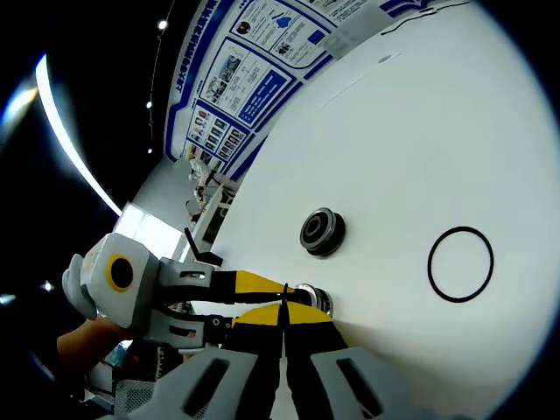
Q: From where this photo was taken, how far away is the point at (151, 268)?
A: From the lens, the point at (151, 268) is about 0.124 meters away.
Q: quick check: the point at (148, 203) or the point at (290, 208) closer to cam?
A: Between the point at (148, 203) and the point at (290, 208), the one closer to the camera is the point at (290, 208).
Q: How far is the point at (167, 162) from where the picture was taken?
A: The point at (167, 162) lies at roughly 3.837 meters from the camera.
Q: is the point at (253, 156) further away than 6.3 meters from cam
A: no
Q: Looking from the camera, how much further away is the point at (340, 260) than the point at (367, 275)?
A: Measured from the camera, the point at (340, 260) sits behind the point at (367, 275) by 0.029 meters.
